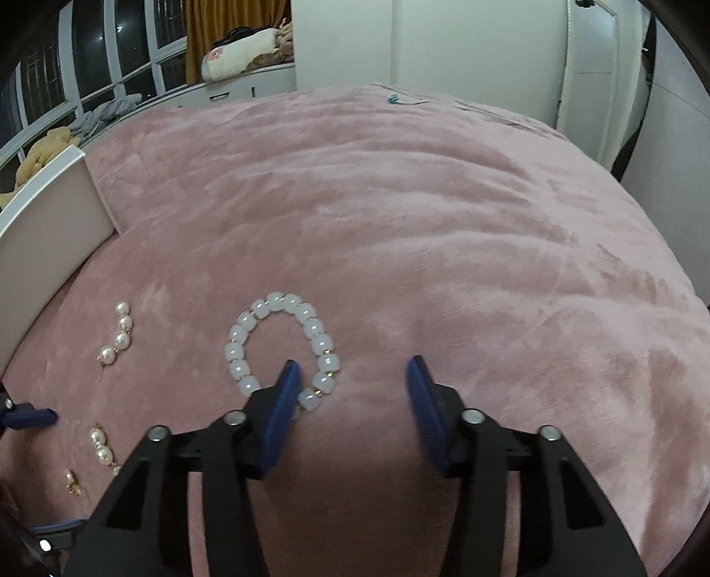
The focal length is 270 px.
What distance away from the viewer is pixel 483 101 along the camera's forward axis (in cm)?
87.5

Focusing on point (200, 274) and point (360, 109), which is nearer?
point (200, 274)

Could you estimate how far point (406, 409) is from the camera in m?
0.106

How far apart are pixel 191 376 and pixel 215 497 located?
0.094 metres

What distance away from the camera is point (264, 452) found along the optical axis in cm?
6.8

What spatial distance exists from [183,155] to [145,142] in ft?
0.667

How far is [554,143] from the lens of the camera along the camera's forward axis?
1.054 ft

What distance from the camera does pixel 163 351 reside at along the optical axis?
0.419ft

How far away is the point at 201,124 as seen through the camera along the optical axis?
0.375 meters

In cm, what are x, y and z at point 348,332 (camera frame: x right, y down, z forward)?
(-0.3, 1.8, 13.3)

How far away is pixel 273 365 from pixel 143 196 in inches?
11.10

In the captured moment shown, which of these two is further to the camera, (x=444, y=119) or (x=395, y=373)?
(x=444, y=119)

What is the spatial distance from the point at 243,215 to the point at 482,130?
0.338 m

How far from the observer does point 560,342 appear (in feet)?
0.375

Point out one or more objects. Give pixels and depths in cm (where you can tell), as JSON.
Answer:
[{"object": "pink blanket", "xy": [444, 200], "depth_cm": 19.5}, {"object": "white bead bracelet", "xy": [284, 346]}]

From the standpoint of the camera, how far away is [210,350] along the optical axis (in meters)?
0.130

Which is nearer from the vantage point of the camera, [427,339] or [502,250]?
[427,339]

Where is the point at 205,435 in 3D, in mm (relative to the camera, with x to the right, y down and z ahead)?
(-45, 42, 65)
